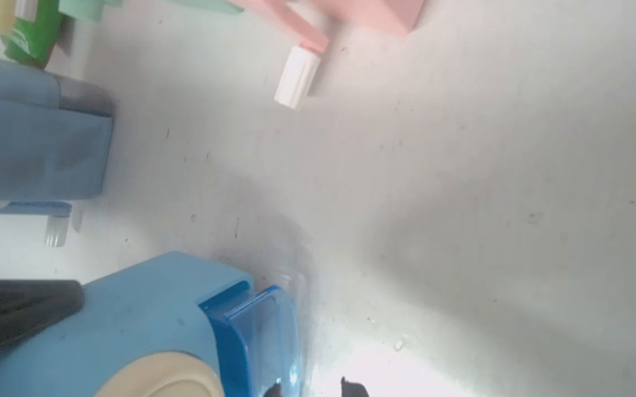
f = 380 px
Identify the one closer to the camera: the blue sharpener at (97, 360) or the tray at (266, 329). blue sharpener
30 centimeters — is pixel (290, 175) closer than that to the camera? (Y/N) Y
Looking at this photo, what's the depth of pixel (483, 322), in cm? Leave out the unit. 12.2
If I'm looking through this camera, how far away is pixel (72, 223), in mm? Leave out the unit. 234
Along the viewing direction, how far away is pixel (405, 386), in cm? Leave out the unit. 13.3
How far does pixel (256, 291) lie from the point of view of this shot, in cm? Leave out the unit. 14.8
